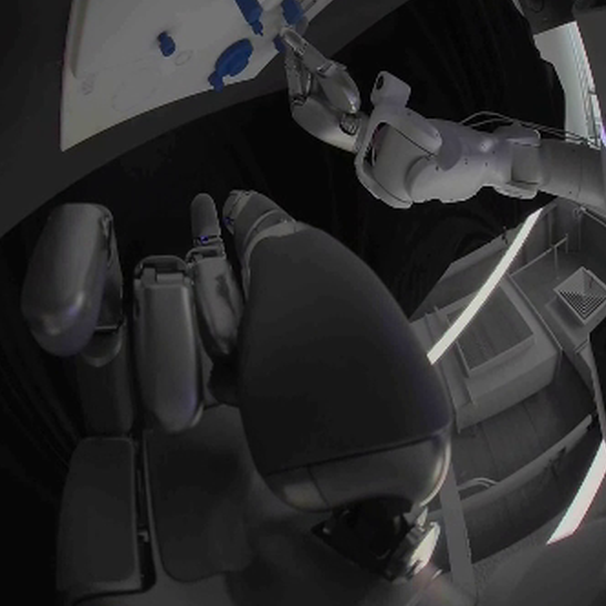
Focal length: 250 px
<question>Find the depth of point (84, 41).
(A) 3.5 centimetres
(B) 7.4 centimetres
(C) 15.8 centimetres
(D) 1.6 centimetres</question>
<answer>B</answer>
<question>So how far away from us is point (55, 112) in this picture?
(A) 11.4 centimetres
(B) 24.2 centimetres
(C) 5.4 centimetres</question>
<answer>A</answer>
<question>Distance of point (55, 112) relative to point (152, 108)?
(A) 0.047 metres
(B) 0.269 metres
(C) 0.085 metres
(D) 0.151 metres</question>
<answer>D</answer>
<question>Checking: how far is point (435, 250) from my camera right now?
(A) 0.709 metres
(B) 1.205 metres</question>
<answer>B</answer>
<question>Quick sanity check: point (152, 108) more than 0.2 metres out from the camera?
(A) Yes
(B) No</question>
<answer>A</answer>
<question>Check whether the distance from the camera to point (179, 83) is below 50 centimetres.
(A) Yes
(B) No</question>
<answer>A</answer>
